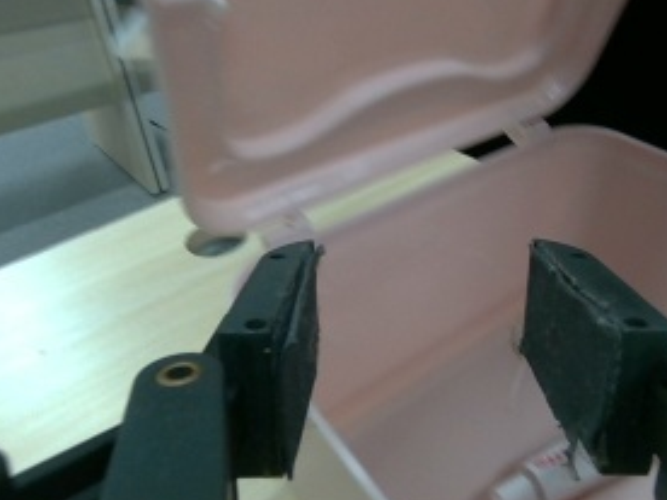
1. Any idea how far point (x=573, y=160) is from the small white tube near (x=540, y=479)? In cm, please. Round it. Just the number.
16
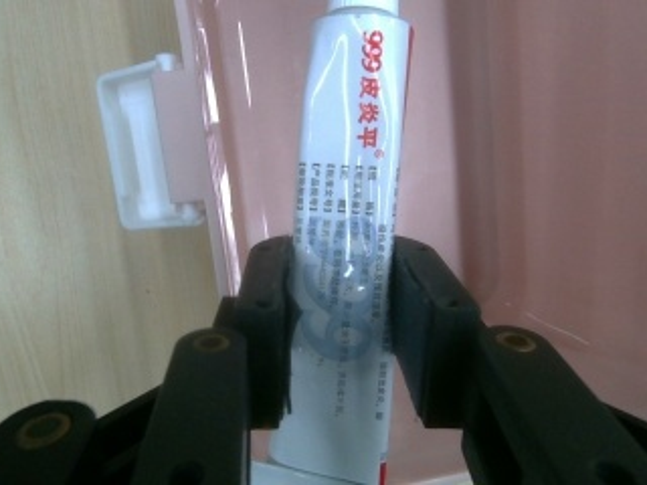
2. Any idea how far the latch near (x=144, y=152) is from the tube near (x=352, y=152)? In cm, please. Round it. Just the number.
8
